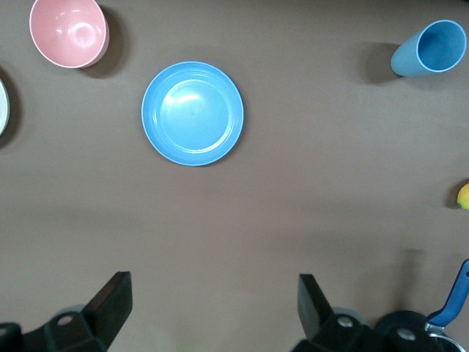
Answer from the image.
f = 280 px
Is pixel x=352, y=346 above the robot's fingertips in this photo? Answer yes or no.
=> No
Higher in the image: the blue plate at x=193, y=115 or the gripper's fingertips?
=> The blue plate at x=193, y=115
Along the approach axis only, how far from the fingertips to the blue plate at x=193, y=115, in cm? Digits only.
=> 42.0
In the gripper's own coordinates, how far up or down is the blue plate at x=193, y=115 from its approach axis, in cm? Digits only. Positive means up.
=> 13.5
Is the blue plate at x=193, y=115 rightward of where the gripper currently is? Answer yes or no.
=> No
